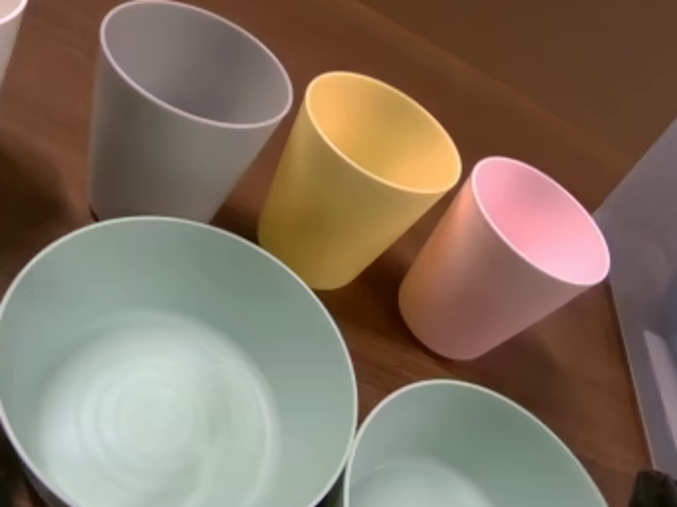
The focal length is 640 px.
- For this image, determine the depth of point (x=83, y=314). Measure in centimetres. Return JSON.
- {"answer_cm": 23.4}
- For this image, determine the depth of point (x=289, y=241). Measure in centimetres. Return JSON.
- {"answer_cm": 29.4}
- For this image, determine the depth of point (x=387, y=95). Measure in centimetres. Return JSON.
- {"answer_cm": 30.7}
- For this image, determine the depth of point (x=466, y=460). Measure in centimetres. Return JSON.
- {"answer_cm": 26.9}
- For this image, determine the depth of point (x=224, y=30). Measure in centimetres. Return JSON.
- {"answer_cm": 27.7}
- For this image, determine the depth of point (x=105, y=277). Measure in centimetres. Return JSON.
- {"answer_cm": 23.2}
